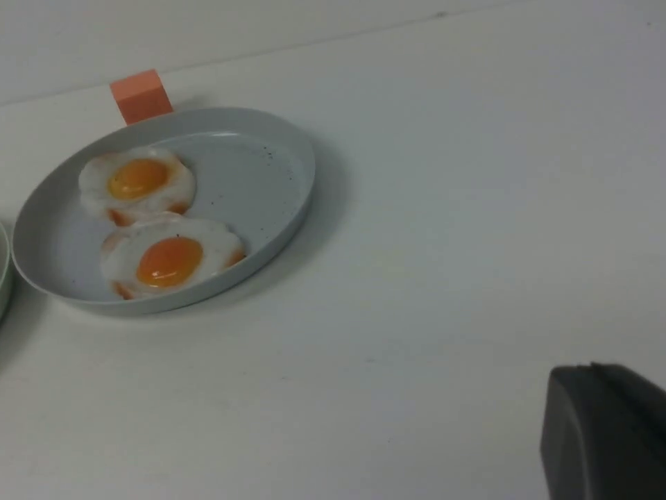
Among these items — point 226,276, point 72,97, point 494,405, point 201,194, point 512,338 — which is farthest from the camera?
point 72,97

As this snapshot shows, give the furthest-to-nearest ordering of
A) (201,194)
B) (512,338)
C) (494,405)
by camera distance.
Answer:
(201,194) > (512,338) > (494,405)

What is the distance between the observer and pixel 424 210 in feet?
1.203

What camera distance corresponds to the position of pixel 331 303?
12.79 inches

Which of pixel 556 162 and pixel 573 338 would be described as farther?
pixel 556 162

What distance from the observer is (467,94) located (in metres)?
0.450

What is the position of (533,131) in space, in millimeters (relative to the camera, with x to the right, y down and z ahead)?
(129, -76, 405)

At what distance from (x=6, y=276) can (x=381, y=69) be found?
30.4 centimetres

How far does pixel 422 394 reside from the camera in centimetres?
27.7

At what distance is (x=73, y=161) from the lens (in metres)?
0.432

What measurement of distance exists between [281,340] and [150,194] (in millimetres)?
152

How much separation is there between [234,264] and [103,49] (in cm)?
31.2

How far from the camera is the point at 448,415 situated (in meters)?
0.268

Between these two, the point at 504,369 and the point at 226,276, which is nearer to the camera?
the point at 504,369

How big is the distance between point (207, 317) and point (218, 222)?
0.068 metres

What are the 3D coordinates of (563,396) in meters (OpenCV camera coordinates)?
(0.036, 0.023, 0.097)

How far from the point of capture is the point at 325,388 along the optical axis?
0.288 m

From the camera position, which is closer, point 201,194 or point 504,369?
point 504,369

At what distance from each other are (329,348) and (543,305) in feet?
0.345

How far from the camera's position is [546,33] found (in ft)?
1.622

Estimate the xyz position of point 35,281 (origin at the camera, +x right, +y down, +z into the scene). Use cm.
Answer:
(-16.5, 1.8, 35.2)

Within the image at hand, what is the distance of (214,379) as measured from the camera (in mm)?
302

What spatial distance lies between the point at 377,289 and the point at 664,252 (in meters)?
0.144
